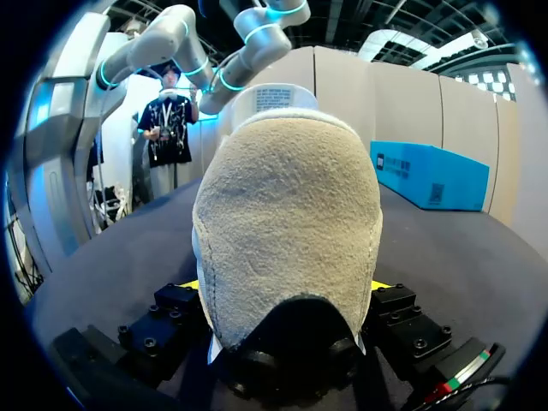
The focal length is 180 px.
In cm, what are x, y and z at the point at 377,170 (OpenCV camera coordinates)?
(31.5, -13.7, 55.6)

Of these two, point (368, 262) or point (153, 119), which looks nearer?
point (368, 262)

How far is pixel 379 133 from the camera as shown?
1.54 meters

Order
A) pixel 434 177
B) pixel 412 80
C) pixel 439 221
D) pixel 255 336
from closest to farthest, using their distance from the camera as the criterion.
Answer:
pixel 255 336 < pixel 439 221 < pixel 434 177 < pixel 412 80

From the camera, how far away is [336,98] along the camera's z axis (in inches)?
54.40

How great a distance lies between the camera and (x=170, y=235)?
0.22 metres

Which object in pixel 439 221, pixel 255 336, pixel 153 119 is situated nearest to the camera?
pixel 255 336

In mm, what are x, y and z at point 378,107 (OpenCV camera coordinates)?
(941, -1045, 1432)

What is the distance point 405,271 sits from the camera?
15.2 centimetres

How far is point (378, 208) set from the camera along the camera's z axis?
0.07 metres

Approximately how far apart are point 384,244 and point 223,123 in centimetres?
208.1

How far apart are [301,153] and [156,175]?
155.0cm

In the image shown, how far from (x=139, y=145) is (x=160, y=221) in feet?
8.63

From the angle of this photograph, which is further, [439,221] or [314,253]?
[439,221]

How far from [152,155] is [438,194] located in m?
1.66

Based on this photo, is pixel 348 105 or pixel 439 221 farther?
pixel 348 105

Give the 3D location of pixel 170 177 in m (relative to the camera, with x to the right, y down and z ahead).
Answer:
(-0.947, -0.272, 1.250)

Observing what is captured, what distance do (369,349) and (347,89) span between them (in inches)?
72.78

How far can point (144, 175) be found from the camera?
1975 mm

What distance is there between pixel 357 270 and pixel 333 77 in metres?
1.80

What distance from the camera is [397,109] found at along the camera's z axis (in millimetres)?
1351

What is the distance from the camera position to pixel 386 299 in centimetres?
6.9

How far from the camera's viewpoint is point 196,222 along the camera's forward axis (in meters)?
0.06
